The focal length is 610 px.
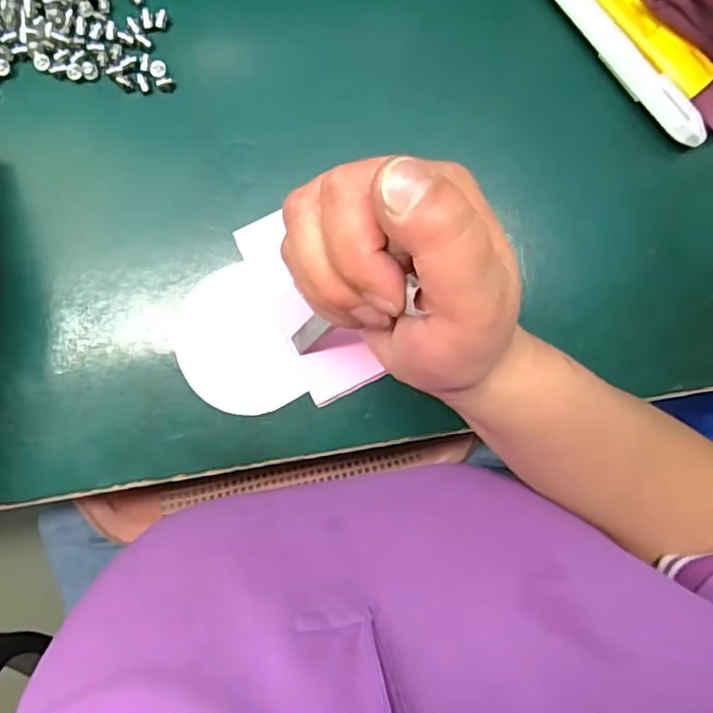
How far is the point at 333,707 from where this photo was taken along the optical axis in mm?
198

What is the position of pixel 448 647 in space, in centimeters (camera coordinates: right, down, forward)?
(3.1, 10.1, 21.8)

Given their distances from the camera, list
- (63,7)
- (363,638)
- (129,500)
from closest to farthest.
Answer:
1. (363,638)
2. (63,7)
3. (129,500)

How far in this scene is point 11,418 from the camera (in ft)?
0.99

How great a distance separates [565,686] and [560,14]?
30.9 cm

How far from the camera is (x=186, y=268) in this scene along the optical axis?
31.0 centimetres

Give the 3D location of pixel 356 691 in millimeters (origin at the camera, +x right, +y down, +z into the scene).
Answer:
(0, 107, 201)

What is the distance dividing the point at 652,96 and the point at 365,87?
0.15 meters

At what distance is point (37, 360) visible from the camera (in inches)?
11.89

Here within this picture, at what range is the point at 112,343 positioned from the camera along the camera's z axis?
0.30 meters

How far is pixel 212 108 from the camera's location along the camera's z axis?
31.4 cm

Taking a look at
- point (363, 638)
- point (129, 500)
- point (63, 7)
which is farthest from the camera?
point (129, 500)

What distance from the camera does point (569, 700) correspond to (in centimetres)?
19.9

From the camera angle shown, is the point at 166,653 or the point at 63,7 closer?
the point at 166,653

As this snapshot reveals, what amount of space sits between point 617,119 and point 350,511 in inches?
9.61

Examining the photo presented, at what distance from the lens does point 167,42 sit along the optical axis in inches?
12.19

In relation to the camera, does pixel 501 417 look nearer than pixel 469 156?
Yes

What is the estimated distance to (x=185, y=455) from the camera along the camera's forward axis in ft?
1.01

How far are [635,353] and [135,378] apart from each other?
26.0 centimetres

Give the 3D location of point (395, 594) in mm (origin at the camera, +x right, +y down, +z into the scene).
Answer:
(14, 90, 237)

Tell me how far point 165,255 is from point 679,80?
0.922 feet

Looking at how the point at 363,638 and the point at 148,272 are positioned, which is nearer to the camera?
the point at 363,638

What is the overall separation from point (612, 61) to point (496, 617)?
0.28 m
